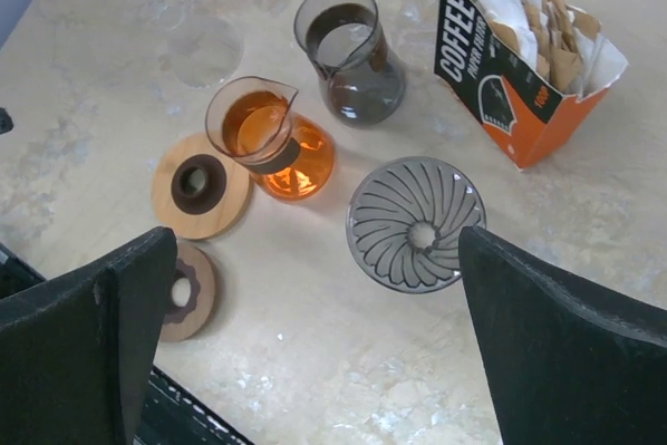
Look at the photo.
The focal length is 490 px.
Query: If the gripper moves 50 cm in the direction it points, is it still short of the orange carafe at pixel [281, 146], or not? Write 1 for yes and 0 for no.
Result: 0
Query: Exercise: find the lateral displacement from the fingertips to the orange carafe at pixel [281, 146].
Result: 0.032 m to the left.
